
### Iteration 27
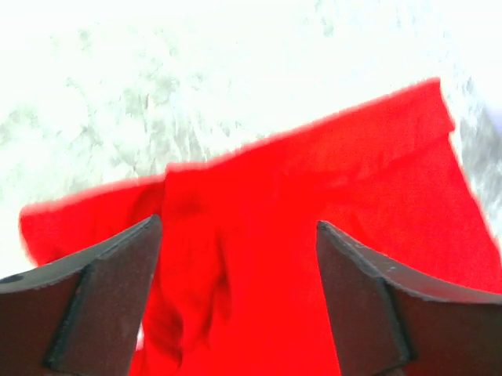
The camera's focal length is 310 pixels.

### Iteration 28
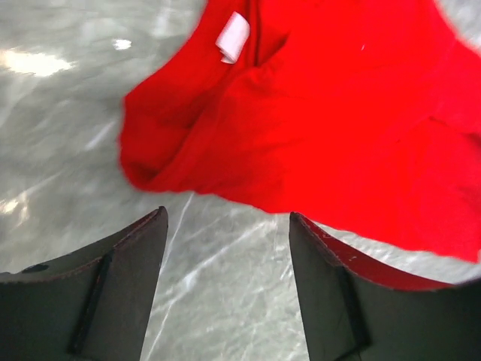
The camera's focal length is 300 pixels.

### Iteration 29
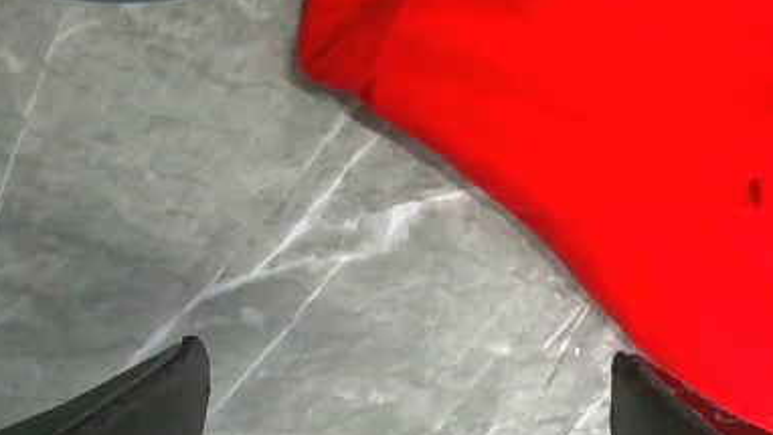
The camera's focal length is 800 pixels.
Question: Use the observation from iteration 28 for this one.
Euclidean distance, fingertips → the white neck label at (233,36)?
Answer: The straight-line distance between the gripper tips and the white neck label at (233,36) is 12.1 cm.

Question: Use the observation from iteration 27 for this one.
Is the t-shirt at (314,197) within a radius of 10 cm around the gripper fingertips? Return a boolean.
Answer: false

